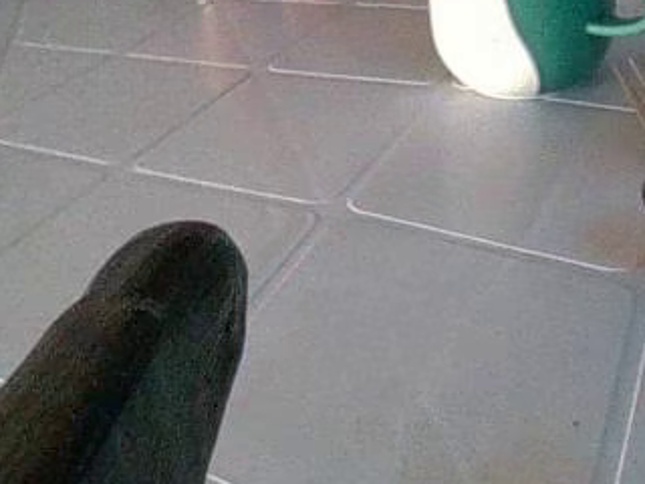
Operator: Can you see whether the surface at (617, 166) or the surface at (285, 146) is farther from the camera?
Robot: The surface at (285, 146)
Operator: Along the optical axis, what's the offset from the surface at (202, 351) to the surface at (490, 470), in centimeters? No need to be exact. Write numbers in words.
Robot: Eight centimetres
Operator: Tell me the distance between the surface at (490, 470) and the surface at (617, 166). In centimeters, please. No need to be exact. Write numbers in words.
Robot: Fourteen centimetres
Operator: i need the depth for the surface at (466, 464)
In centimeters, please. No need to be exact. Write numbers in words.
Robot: Seventeen centimetres
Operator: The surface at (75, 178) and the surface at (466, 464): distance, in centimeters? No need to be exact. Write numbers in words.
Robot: Twenty-two centimetres
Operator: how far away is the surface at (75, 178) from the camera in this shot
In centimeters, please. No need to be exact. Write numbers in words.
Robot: Thirty-four centimetres
